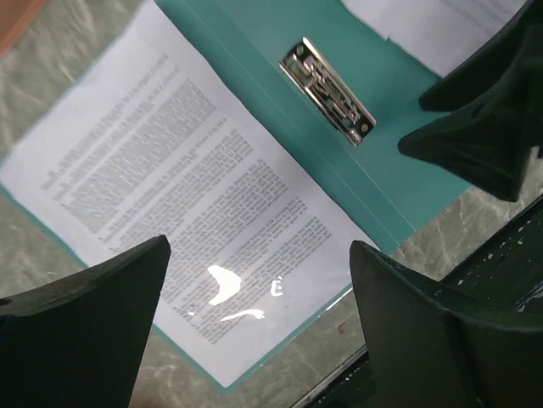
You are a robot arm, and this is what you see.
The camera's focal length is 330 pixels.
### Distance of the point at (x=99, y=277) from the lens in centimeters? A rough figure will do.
10 cm

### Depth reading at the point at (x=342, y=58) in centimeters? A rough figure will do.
29 cm

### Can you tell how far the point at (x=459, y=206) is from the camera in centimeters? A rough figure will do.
32 cm

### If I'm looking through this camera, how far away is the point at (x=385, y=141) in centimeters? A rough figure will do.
30 cm

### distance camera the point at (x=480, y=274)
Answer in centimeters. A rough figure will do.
33 cm

